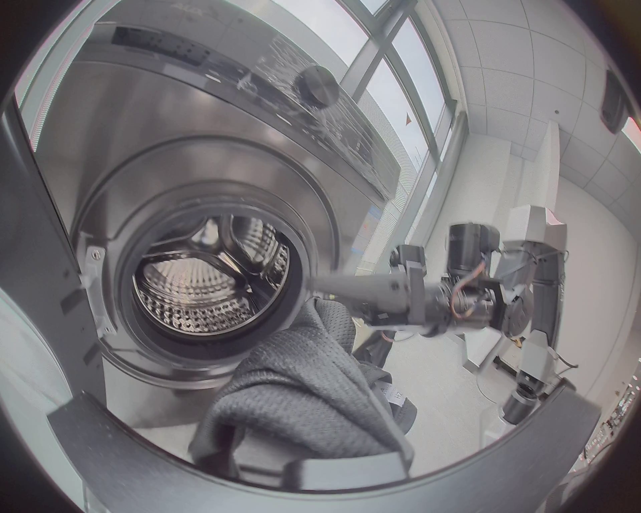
Can you tell how far the spot at (464, 229) is from the camera? Tell me briefly.
Looks like 154 millimeters.
what is distance between the spot at (201, 326) and the spot at (310, 198)
Answer in a sentence.
The distance is about 362 millimeters.
the spot at (432, 370) or the spot at (190, 243) nearer to camera
Answer in a sentence.
The spot at (190, 243) is the nearer one.
If you measured straight from the spot at (464, 229) to the spot at (432, 370) with a ruler, what would you get? Answer in a sentence.
They're about 1497 millimeters apart.
How far is the spot at (211, 185) away from the spot at (215, 189)? Tell me briefly.
Roughly 6 millimeters in a straight line.
How much farther off is the spot at (201, 326) than the spot at (215, 189)? Answer in a sentence.
I'd say 159 millimeters.
Out of the spot at (310, 198) and the spot at (211, 185), which is closer in? Answer in a sentence.
That would be the spot at (211, 185).
